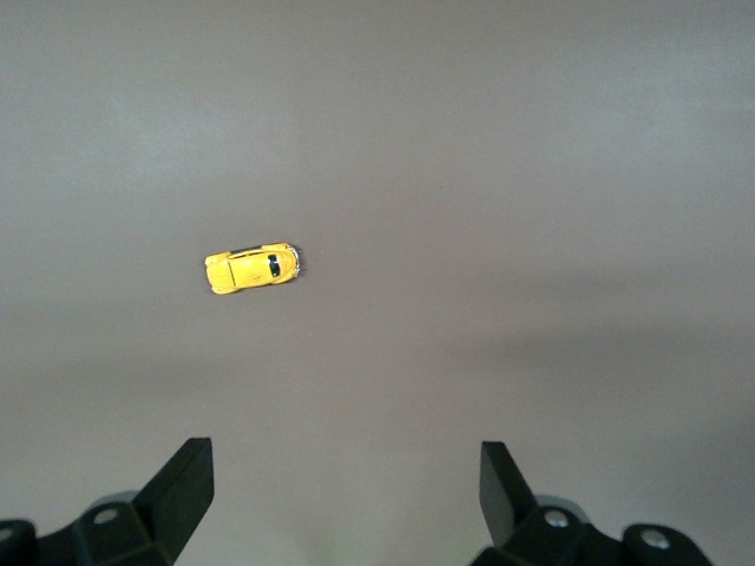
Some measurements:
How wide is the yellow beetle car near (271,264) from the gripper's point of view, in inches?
1.7in

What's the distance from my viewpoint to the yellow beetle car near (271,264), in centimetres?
50.8cm

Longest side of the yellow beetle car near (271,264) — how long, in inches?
4.1in

